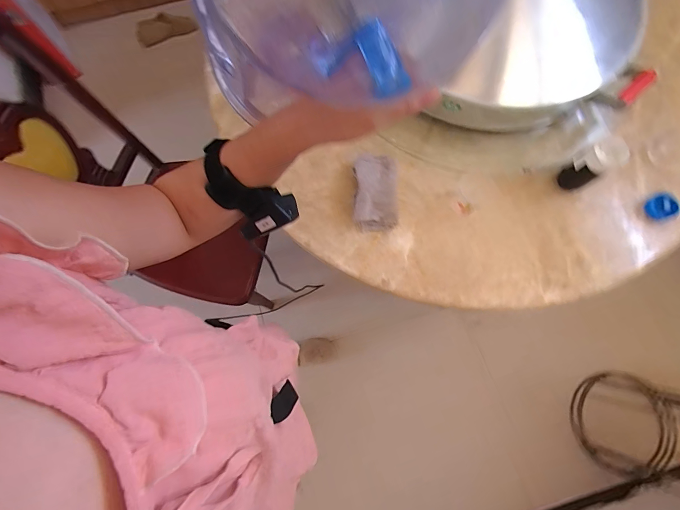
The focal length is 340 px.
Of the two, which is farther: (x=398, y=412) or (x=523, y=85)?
(x=398, y=412)

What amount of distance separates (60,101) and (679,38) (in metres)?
1.482

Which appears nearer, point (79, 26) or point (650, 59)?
point (650, 59)

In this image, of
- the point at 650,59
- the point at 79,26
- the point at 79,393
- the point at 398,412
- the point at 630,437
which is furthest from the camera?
the point at 79,26

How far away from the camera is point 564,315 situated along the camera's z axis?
4.362 feet

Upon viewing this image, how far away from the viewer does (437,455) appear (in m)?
1.390

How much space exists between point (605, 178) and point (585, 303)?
76.9cm

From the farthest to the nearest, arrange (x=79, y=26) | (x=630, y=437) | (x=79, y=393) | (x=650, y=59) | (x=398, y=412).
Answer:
(x=79, y=26)
(x=398, y=412)
(x=630, y=437)
(x=650, y=59)
(x=79, y=393)

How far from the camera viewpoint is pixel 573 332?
1.319 m

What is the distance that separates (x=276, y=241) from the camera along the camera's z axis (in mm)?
1210

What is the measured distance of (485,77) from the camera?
93.0 centimetres

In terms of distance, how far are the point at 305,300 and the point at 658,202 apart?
1064 mm

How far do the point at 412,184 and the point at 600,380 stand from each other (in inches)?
45.67

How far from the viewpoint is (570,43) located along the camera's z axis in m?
0.838

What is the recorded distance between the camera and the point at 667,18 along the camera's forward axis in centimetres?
82.0

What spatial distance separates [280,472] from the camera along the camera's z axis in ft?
1.412

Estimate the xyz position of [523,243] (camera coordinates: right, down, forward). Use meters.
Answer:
(0.381, -0.024, 0.700)

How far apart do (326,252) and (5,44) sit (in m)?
0.793

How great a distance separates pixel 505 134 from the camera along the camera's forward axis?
761mm

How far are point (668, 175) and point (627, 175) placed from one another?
78 millimetres

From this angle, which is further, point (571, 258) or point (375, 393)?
point (375, 393)

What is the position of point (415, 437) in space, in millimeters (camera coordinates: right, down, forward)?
(323, 783, 1446)

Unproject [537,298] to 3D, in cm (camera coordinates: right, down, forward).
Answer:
(39.2, 8.5, 66.9)
